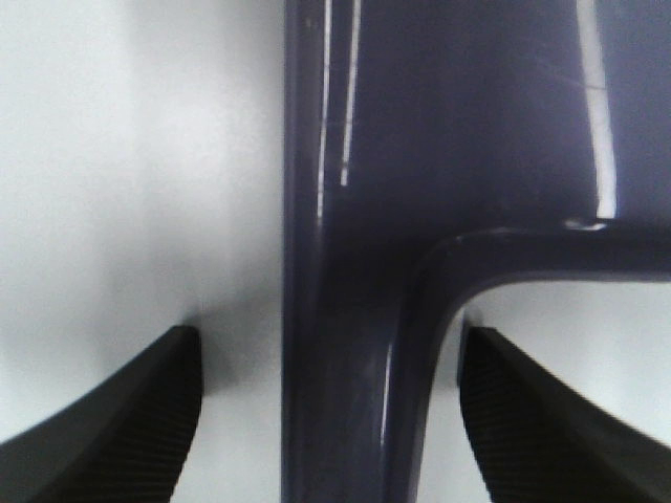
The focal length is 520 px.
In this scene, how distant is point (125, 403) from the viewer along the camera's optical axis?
0.271 ft

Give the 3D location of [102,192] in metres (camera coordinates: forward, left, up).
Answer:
(0.113, 0.050, 0.008)

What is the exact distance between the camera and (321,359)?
0.425 feet

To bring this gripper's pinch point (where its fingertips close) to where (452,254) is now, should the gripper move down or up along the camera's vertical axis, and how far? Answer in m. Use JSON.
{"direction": "up", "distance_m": 0.026}

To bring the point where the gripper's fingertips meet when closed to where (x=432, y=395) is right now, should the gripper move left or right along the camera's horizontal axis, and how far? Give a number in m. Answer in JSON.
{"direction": "right", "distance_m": 0.026}

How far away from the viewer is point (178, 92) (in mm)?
107

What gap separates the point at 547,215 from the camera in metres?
0.12

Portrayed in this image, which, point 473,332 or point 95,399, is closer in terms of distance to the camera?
point 95,399

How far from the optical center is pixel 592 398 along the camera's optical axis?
0.14m

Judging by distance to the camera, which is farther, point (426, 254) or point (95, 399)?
point (426, 254)

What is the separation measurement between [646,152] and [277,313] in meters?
0.09

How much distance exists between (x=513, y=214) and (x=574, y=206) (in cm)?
1.4

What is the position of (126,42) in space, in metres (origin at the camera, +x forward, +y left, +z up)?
(0.103, 0.041, 0.037)

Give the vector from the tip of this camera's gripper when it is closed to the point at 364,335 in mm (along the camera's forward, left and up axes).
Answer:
(8, -8, 5)

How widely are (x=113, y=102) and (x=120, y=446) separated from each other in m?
0.07

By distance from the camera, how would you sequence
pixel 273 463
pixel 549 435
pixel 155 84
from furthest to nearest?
pixel 273 463 > pixel 155 84 > pixel 549 435

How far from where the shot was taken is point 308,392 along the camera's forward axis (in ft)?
0.43

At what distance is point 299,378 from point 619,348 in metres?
0.08

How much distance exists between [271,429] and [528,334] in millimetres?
70

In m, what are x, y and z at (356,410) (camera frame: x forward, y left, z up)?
(0.134, -0.006, -0.047)

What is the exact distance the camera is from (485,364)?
0.10 meters

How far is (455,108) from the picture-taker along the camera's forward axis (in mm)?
111

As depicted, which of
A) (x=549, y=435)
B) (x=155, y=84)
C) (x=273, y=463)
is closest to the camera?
(x=549, y=435)

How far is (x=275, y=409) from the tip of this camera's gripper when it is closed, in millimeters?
25

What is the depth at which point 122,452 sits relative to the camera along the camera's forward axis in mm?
78

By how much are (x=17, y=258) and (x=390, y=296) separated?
86 mm
